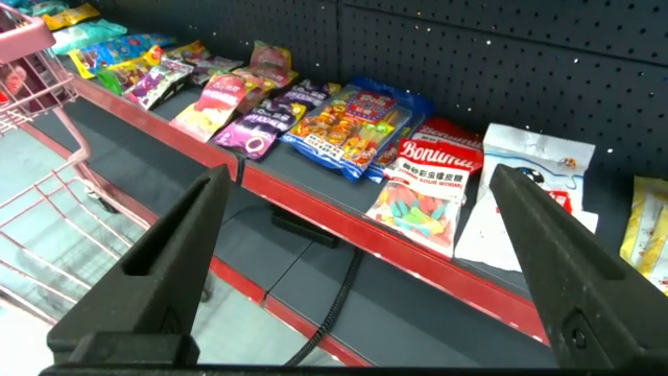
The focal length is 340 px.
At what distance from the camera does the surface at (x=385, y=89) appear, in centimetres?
66.0 cm

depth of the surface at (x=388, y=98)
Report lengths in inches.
25.3 in

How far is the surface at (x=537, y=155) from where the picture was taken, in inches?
19.9 in

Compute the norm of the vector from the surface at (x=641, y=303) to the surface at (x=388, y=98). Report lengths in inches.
23.7 in

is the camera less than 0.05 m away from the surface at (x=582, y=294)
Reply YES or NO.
NO

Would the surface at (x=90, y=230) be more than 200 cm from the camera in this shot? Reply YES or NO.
NO

